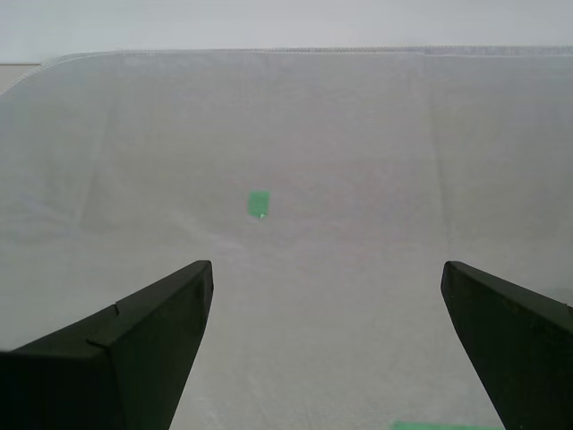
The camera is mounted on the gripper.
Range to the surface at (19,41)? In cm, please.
41.9
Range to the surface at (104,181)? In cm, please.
35.4
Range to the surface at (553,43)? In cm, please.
40.4
